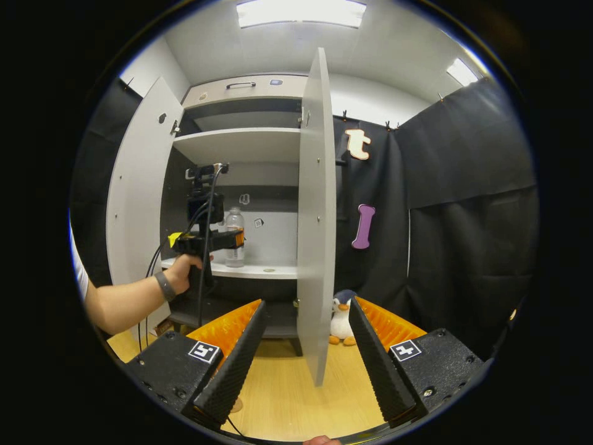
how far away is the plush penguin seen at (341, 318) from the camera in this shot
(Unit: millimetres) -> It's 543 millimetres away.
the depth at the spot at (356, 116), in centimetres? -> 113.1 centimetres from the camera.
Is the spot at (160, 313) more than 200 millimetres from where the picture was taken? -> yes
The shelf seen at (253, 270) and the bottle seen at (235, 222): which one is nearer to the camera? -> That would be the shelf.
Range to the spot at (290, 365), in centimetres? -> 38.9 centimetres or so.
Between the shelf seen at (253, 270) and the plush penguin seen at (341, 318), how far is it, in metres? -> That's roughly 0.351 metres.
